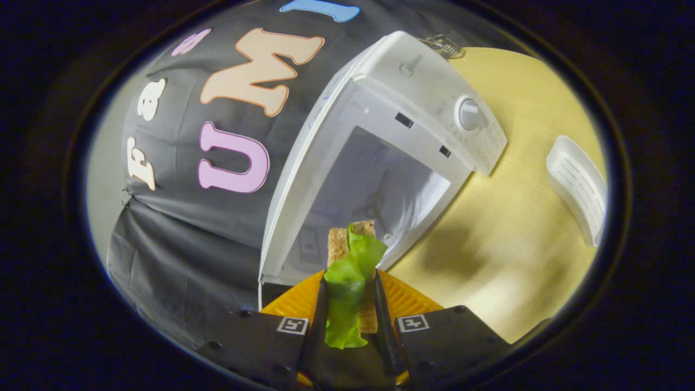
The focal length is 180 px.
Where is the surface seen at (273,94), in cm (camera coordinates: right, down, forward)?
(-22.5, -36.6, 39.9)

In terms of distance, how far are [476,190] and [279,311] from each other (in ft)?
1.057

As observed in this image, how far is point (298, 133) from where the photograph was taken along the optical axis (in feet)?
1.679

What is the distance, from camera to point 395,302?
0.279ft

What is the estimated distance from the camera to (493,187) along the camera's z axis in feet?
0.684

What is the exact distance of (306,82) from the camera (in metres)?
0.404

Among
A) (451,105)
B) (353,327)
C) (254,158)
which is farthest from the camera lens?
(254,158)

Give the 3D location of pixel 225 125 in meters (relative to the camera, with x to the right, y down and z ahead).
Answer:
(-0.397, -0.275, 0.409)

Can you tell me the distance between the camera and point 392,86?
0.343 ft

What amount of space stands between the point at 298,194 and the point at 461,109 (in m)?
0.194

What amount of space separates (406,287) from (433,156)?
16.4cm

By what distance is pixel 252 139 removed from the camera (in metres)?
0.477

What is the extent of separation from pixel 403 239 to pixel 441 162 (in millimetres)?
173

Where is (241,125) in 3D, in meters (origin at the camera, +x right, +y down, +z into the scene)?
(-0.341, -0.273, 0.430)

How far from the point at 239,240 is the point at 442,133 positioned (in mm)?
879

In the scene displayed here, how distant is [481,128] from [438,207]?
6.63 inches

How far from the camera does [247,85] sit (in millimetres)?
347

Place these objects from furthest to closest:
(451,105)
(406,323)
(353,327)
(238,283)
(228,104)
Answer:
1. (238,283)
2. (228,104)
3. (451,105)
4. (353,327)
5. (406,323)

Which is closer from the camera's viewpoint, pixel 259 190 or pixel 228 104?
pixel 228 104

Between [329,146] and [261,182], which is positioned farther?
[261,182]

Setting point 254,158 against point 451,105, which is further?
point 254,158

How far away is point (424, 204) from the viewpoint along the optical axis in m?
0.280

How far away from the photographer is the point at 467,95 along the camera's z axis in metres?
0.111
